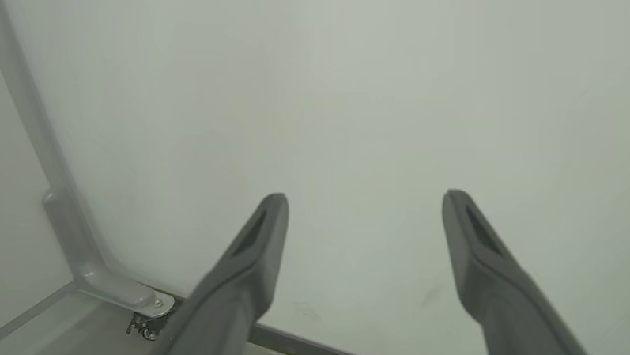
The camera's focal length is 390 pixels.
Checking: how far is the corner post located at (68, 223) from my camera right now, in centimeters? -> about 65.3 cm
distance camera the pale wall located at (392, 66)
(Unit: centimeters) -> about 33.0 cm
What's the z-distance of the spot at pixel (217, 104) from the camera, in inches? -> about 17.5 in
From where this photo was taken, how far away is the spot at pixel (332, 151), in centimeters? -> about 39.9 cm
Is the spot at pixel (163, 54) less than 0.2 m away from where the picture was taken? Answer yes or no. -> no
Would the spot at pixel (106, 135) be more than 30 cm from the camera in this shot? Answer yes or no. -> yes
